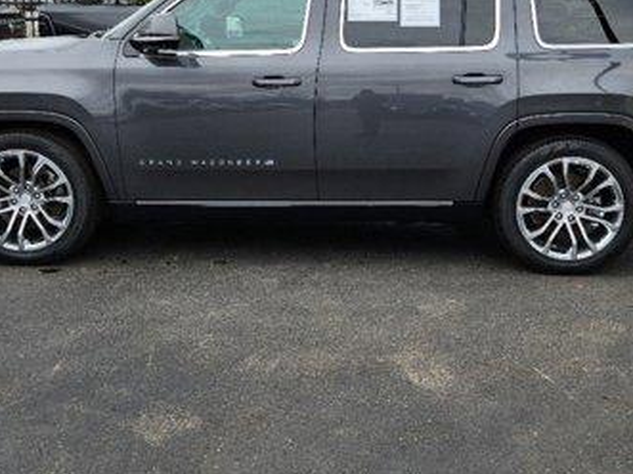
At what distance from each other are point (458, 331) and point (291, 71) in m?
1.76

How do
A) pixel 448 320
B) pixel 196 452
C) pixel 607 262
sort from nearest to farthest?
1. pixel 196 452
2. pixel 448 320
3. pixel 607 262

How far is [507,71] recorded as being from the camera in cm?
458

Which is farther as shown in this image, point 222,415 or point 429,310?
point 429,310

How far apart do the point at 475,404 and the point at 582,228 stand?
6.31 ft

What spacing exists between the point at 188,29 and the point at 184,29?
0.02 m

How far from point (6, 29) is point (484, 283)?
28.9 ft

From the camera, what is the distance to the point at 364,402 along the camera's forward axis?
10.9 feet

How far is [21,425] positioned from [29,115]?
7.21 ft

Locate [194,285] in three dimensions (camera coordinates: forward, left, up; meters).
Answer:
(4.66, 0.70, -0.27)

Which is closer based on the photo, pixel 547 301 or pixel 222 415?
pixel 222 415

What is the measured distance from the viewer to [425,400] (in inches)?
132

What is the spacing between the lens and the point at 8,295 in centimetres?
449

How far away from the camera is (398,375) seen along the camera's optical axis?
356 cm

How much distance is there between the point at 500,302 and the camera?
4.41 metres

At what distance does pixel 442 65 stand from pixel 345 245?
4.73 feet

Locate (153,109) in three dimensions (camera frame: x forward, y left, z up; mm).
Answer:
(4671, 947, 744)

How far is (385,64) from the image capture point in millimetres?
4599

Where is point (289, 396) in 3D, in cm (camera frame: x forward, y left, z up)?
(338, 11, -65)

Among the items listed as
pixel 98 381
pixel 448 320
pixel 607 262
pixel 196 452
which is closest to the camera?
pixel 196 452

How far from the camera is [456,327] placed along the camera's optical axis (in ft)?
13.4

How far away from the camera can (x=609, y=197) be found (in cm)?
482

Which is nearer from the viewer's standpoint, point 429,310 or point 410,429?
point 410,429
